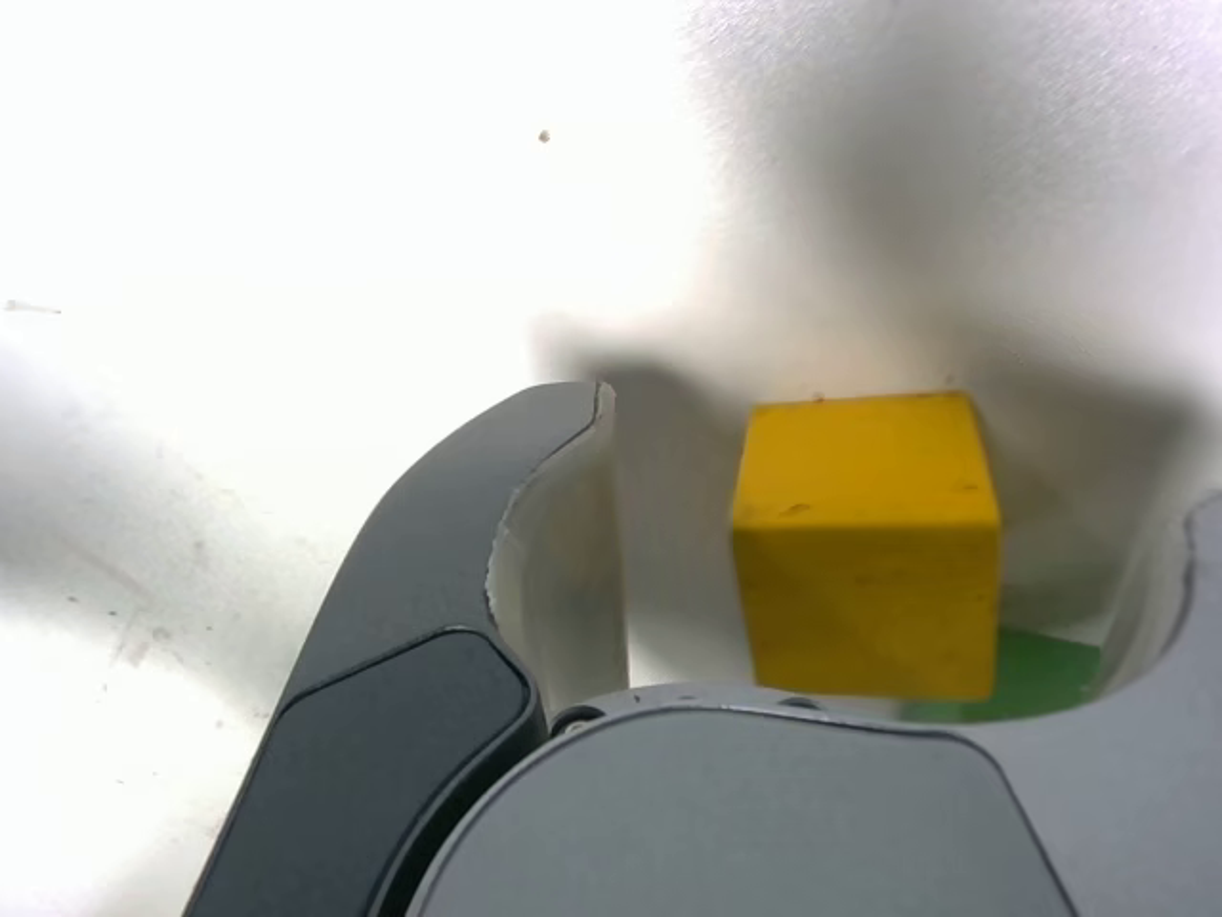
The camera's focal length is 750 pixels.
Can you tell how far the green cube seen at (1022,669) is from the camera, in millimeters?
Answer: Somewhere near 160 mm.
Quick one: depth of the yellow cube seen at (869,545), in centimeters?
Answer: Its depth is about 11.7 cm.
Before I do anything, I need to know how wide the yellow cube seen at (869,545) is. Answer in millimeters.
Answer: About 40 mm, judging by the image.
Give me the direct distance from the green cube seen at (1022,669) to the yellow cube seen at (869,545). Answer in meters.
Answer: About 0.072 m, straight-line.
